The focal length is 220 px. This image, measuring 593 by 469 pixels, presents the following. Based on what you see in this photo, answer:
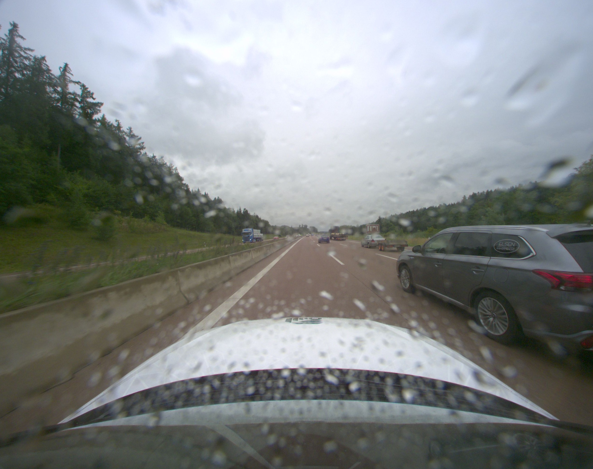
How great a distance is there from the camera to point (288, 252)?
765 inches

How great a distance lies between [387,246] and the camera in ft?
59.8

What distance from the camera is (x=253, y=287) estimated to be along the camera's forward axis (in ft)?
21.4

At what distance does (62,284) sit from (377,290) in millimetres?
6143

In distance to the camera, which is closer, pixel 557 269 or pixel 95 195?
pixel 557 269

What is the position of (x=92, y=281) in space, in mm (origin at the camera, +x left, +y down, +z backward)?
(3034, 695, -3231)

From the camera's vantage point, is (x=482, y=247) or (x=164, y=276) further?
(x=164, y=276)

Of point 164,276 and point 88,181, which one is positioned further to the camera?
point 88,181

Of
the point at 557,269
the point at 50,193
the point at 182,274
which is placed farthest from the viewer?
the point at 50,193

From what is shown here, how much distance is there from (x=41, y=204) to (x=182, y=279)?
44.1 m

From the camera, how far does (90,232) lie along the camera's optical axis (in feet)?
108

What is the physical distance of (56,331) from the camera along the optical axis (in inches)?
99.1

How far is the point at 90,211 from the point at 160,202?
30.5 metres

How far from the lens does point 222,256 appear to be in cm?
850

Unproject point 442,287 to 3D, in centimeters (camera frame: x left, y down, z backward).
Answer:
(-275, 103, -430)

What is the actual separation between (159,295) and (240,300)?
1.63 metres

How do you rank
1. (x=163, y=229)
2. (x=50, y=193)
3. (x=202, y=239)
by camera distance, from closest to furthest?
1. (x=50, y=193)
2. (x=163, y=229)
3. (x=202, y=239)

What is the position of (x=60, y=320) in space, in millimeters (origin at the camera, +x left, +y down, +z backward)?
(2809, 1004, -2600)

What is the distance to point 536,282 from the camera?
252cm

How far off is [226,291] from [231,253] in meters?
3.43

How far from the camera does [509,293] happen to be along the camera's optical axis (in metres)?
2.85

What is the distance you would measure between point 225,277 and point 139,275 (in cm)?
340

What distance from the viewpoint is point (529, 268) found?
266cm
